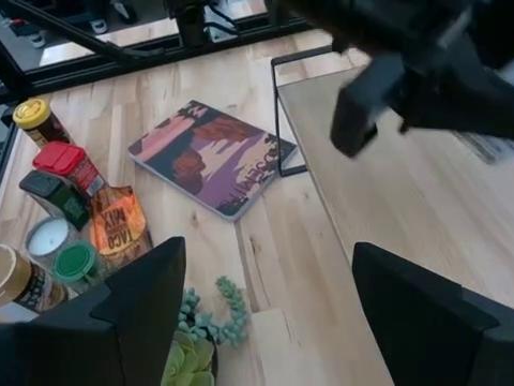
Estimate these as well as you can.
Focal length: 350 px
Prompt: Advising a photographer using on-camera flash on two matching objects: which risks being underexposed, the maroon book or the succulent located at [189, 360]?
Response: The maroon book.

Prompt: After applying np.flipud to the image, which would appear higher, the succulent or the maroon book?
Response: The succulent.

